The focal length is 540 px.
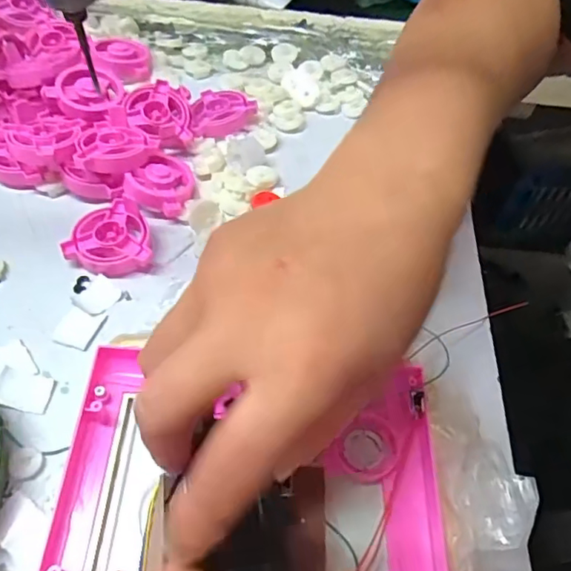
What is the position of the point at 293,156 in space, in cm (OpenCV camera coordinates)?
(0.6, -10.1, 42.1)

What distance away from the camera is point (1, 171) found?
37.2cm

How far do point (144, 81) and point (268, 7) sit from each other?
159mm

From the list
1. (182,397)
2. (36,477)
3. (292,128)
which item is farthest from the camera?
(292,128)

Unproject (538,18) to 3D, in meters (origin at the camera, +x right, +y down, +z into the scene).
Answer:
(0.128, -0.135, 0.273)

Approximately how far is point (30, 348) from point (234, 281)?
0.190 m

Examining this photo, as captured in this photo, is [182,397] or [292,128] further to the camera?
[292,128]

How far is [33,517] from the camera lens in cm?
25.8

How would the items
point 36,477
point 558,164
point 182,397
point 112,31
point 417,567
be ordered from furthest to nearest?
point 558,164
point 112,31
point 36,477
point 417,567
point 182,397

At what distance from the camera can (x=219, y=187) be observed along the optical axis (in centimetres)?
38.5

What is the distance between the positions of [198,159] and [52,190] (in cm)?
10.5

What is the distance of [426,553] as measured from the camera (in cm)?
22.7

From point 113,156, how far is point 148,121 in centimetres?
5.5

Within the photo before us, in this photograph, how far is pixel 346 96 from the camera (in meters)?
0.458

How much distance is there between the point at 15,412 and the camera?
0.288 m

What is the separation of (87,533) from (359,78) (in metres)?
0.401

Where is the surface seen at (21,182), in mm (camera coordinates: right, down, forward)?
(-185, -72, 378)

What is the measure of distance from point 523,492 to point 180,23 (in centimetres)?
46.9

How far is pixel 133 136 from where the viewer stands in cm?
37.4

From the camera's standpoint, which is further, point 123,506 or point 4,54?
point 4,54

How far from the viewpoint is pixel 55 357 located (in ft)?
1.009

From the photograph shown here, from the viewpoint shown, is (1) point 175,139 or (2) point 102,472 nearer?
(2) point 102,472

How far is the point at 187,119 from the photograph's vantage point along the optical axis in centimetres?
40.6
